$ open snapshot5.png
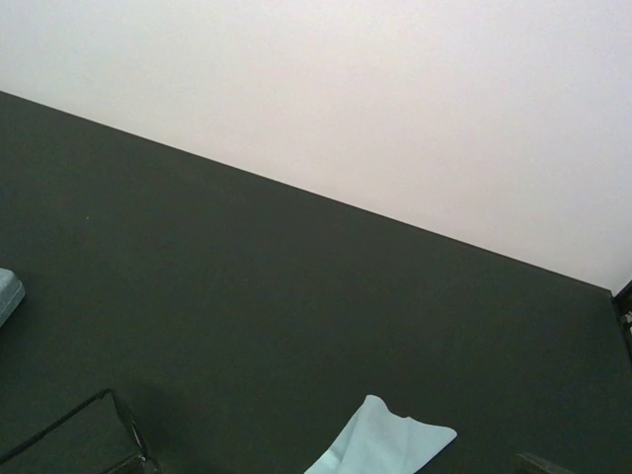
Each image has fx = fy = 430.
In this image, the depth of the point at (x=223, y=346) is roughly 40.9 cm.
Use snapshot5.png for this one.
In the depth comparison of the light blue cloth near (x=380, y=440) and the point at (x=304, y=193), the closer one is the light blue cloth near (x=380, y=440).
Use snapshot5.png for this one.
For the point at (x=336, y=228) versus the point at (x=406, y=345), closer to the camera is the point at (x=406, y=345).
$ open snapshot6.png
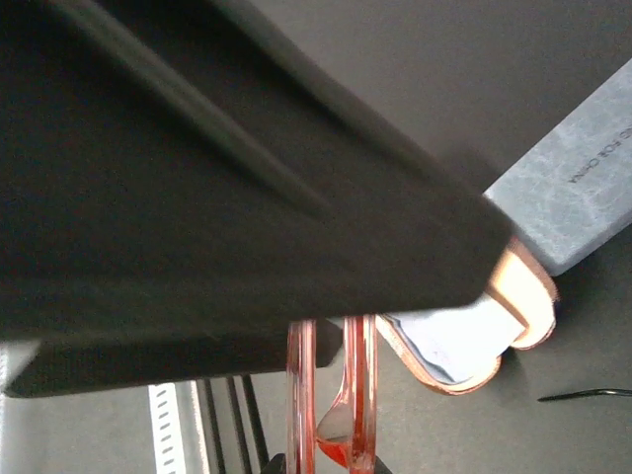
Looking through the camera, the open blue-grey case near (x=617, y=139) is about 23.7 cm away.
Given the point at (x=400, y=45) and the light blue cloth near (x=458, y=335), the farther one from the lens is the point at (x=400, y=45).
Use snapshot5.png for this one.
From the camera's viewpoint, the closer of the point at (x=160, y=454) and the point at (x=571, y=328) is the point at (x=160, y=454).
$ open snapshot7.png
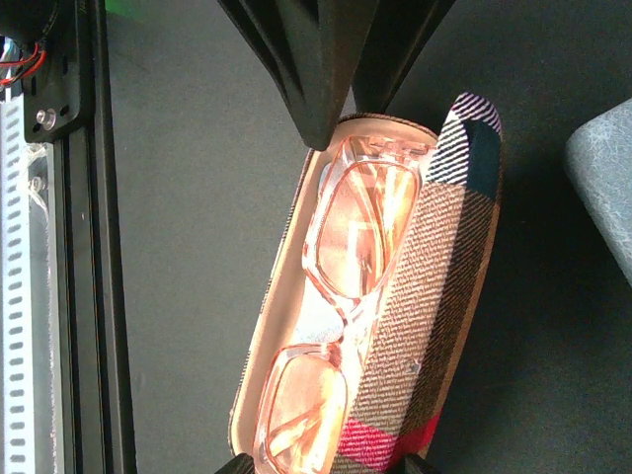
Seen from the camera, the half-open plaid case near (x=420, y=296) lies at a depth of 9.5 cm.
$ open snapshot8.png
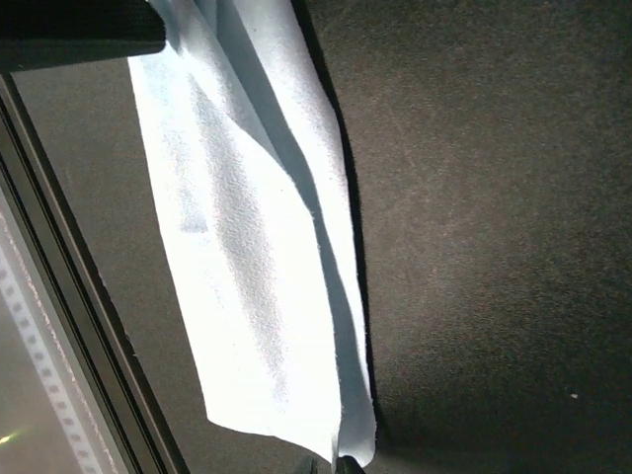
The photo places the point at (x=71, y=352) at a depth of 23.0 cm.
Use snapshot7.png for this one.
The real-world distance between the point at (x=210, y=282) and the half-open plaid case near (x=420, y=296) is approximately 15.4 cm.
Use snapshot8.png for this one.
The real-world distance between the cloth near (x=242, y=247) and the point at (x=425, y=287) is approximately 4.9 cm.
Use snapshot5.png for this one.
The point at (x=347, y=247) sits 54.1 cm from the camera.
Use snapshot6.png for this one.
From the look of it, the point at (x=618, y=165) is 23.3 cm from the camera.
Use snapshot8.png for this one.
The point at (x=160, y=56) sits 11.2 cm from the camera.
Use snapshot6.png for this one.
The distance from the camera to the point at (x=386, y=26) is 40.7 cm.
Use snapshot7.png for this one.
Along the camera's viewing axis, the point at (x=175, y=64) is 25.8 cm out.
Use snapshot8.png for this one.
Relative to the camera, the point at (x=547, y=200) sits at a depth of 7.2 cm.
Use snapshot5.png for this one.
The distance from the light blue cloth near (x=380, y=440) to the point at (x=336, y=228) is 27.6 cm.
